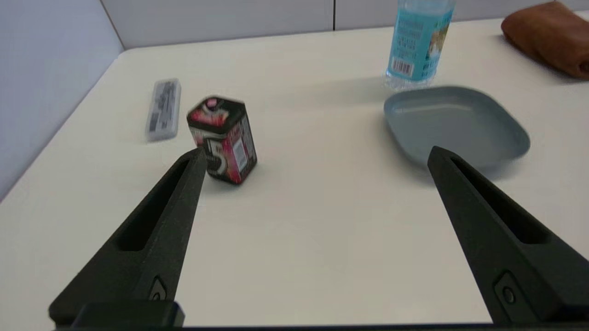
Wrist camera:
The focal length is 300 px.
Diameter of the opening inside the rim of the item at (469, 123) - 136 mm
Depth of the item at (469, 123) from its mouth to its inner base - 19 mm
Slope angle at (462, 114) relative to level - 5 degrees
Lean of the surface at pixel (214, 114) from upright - 89 degrees
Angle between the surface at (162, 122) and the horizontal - 0 degrees
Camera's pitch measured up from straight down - 44 degrees
